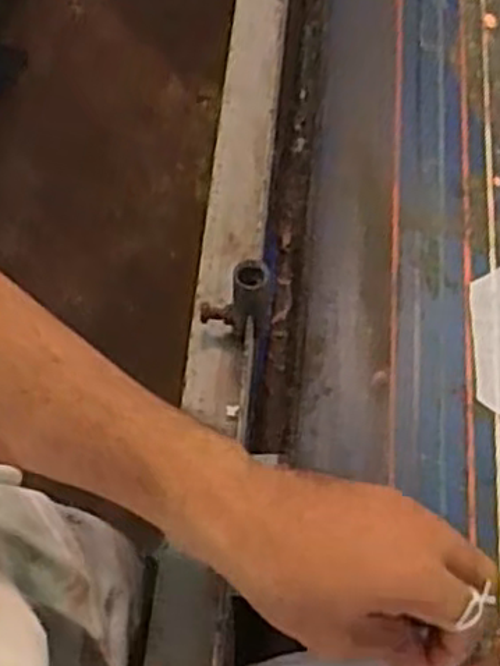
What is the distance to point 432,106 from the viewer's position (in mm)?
627

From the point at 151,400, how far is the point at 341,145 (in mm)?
284

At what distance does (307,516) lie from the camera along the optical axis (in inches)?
15.66

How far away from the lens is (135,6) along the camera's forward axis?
2.032 meters

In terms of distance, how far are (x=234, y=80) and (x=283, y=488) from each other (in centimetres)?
34.6

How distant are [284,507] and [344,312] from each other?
0.186 meters

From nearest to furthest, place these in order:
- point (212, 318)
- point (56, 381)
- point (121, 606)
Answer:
point (56, 381)
point (212, 318)
point (121, 606)

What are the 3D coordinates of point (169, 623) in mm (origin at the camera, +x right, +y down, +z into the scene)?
(-44, 157, 471)

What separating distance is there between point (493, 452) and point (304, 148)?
313 millimetres

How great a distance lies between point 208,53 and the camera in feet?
6.675

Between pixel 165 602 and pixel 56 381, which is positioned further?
pixel 165 602

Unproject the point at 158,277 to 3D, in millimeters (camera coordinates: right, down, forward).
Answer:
(-171, -101, 1651)

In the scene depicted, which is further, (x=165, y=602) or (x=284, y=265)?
(x=284, y=265)

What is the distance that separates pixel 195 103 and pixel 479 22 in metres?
1.183

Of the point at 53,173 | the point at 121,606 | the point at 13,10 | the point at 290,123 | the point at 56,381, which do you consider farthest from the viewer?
the point at 13,10

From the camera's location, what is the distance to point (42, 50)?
1.729m

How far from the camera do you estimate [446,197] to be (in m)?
0.591

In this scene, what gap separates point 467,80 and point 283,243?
174 millimetres

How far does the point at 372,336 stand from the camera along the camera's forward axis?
54.3 cm

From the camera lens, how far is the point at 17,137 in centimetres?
164.7

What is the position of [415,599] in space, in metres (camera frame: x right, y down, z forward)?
(0.074, 0.119, 0.389)

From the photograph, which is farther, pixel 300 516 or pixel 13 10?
pixel 13 10

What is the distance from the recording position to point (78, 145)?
1.673 meters
